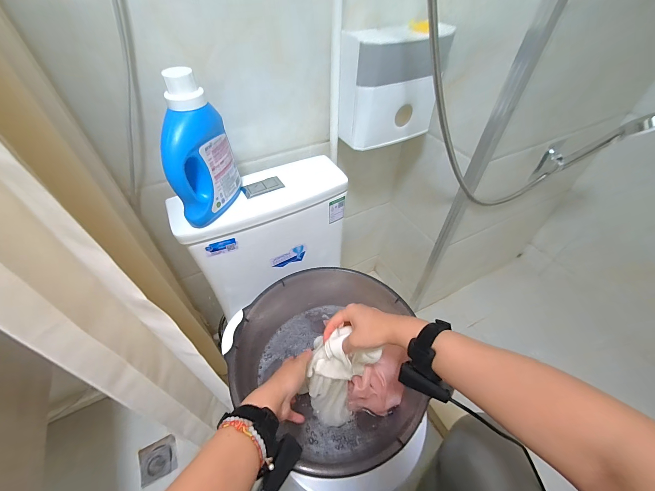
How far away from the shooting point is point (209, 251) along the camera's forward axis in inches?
21.81

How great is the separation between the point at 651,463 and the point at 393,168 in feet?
2.856

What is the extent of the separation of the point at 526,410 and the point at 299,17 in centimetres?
68.5

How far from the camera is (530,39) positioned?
528 mm

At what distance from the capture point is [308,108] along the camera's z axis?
26.08 inches

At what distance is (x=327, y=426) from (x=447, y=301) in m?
0.880

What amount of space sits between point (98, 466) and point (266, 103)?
1132 millimetres

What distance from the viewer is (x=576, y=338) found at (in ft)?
3.963

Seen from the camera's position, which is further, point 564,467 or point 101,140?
point 101,140

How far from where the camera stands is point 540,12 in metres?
0.505

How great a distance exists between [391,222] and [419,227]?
0.167m

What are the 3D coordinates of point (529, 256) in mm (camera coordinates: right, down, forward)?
(950, 50, 1325)

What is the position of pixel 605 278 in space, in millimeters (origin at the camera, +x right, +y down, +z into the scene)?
(1046, 122, 1060)

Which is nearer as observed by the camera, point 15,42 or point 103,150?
point 15,42

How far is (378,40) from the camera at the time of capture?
519 mm

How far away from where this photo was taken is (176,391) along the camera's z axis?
0.489 metres

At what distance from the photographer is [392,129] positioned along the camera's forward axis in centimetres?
66.4

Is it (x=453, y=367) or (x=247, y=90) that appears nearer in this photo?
(x=453, y=367)

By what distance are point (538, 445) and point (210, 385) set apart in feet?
1.952

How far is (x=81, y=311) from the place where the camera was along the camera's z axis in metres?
0.297

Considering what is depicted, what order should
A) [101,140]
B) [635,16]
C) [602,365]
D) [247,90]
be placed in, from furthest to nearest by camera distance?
[602,365] > [635,16] > [247,90] > [101,140]

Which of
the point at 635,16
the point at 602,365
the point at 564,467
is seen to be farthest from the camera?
the point at 602,365

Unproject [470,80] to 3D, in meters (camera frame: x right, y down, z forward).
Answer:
(0.340, -0.393, 0.672)
